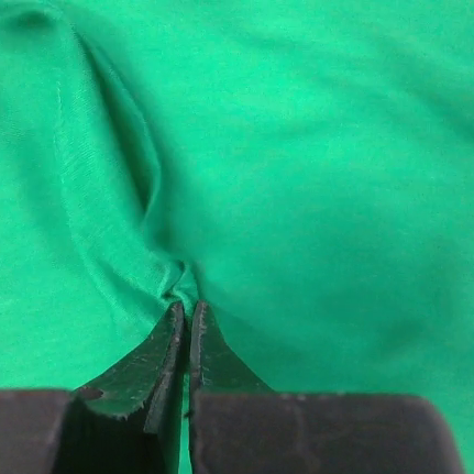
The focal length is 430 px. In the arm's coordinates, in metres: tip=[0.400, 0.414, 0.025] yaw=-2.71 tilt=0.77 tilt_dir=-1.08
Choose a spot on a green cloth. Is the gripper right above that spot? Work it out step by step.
Green cloth: pixel (324, 169)
Where the gripper would land: (190, 314)
Error right in the picture ≈ 0.045 m
Error up in the picture ≈ 0.049 m
Picture right, in the arm's axes = (cos(yaw), sin(yaw)) = (cos(-2.71), sin(-2.71)) = (-0.908, -0.418)
Picture up, in the arm's axes = (-sin(yaw), cos(yaw)) = (0.418, -0.908)
Move = error right × picture right + error up × picture up = 0.045 × (-0.908, -0.418) + 0.049 × (0.418, -0.908) = (-0.020, -0.063) m
Goal = tip + move = (0.400, 0.414) + (-0.020, -0.063) = (0.380, 0.351) m
Length of the move = √((-0.020)² + (-0.063)²) = 0.066 m
Lined up (within 0.02 m)? 0.066 ≥ 0.02, so no
